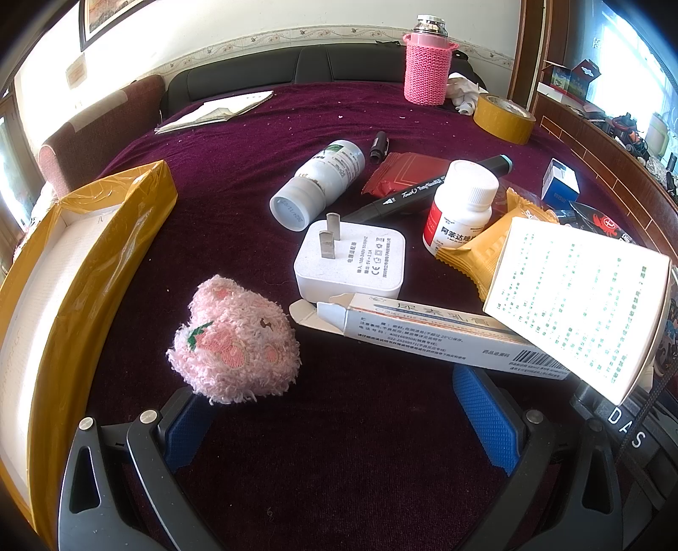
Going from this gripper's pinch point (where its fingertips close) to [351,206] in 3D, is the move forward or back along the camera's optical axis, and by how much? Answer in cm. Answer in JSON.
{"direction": "forward", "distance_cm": 4.3}

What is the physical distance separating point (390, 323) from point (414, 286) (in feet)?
0.156

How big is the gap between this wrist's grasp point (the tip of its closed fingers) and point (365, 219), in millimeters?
77

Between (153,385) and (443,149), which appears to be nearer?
(153,385)

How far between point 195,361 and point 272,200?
0.353 ft

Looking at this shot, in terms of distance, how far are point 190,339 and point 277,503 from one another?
0.239ft

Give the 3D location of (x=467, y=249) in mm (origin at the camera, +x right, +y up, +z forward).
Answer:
(64, 18, 118)

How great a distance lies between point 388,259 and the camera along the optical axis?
115mm

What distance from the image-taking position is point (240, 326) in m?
0.084

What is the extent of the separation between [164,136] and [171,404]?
460 mm

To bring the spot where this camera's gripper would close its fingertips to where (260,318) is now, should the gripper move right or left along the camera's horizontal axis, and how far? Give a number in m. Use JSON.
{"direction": "left", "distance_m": 0.029}

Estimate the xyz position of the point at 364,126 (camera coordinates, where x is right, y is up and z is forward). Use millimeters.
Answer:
(31, 198, 277)

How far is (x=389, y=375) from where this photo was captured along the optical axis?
107 mm

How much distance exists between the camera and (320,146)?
9.25 inches

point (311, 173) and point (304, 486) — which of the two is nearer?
point (304, 486)

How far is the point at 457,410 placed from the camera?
0.313 feet

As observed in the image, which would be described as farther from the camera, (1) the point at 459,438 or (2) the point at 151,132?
(2) the point at 151,132

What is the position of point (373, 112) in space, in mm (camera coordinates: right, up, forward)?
(49, 251, 312)

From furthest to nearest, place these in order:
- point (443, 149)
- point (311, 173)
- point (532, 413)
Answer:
point (443, 149)
point (311, 173)
point (532, 413)

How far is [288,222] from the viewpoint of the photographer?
0.158m

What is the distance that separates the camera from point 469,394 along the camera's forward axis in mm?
88

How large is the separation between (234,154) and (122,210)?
148 mm

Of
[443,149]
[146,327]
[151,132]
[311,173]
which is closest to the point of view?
[146,327]

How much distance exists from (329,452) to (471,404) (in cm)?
5.9

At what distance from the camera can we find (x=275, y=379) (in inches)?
3.40

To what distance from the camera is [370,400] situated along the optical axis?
0.330 ft

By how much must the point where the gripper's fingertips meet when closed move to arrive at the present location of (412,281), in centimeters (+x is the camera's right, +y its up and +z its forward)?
(3.9, 3.7, 0.5)
